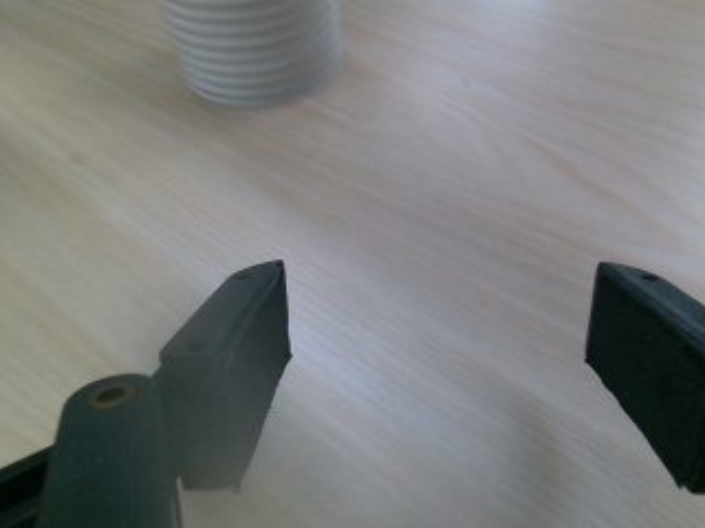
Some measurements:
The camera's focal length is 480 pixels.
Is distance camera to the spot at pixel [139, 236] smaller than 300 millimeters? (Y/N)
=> Y
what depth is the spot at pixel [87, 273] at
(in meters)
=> 0.161 meters
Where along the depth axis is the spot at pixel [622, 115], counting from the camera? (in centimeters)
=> 18.8 centimeters
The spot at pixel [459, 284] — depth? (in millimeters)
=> 147 millimeters
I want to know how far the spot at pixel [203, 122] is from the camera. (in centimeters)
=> 20.3 centimeters
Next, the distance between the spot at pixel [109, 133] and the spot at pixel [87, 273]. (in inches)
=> 2.8 inches
